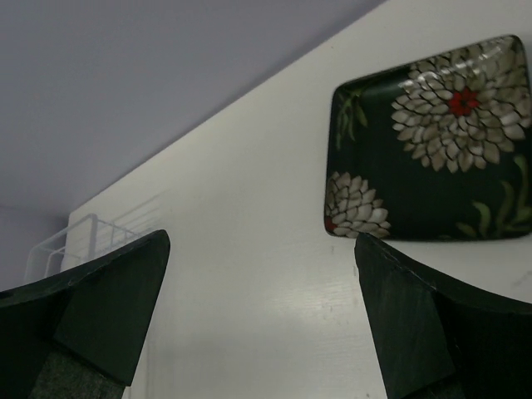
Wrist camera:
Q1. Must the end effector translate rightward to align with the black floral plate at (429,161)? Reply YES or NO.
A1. YES

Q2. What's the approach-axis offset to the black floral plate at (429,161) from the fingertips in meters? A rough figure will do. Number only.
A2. 0.16

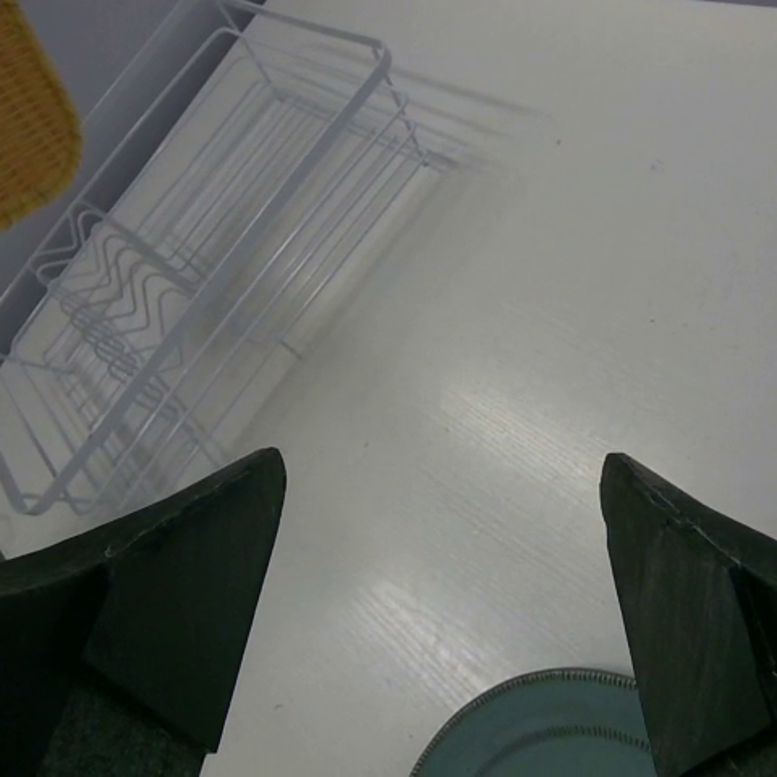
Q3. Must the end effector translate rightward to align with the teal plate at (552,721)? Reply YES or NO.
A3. YES

